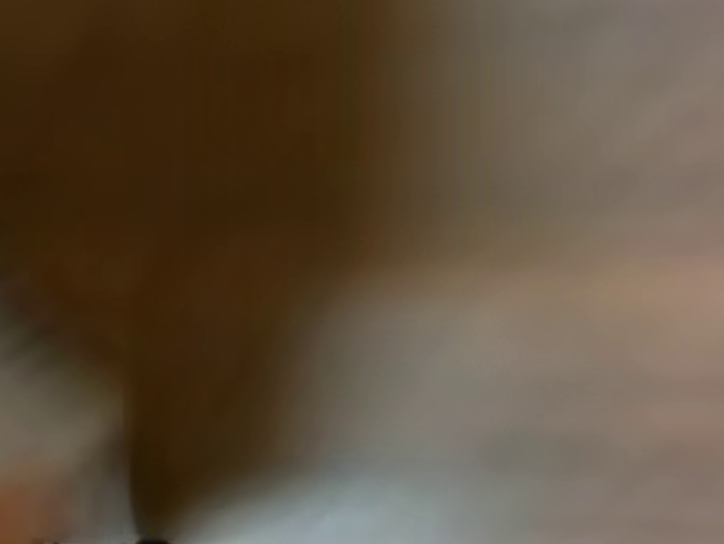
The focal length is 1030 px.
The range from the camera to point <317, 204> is 93 mm.
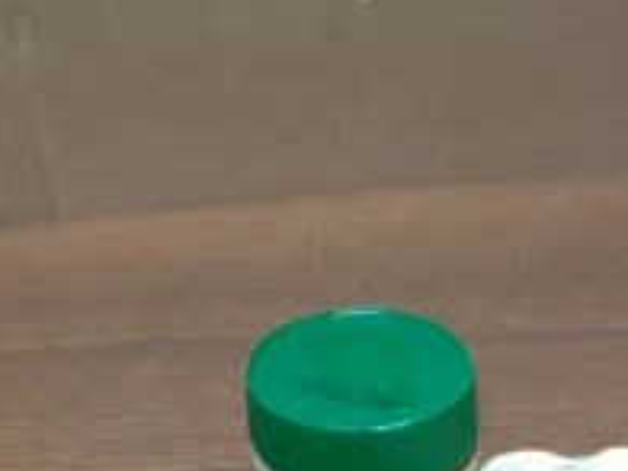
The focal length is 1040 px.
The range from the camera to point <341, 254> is 571 mm.
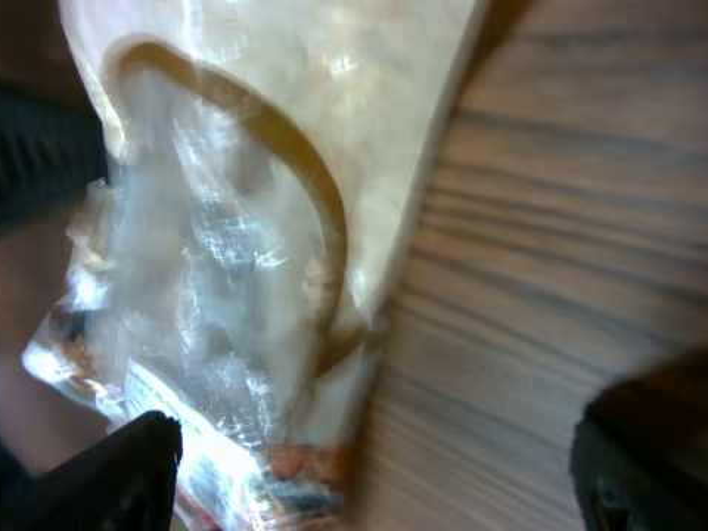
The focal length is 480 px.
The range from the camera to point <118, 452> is 73 mm.
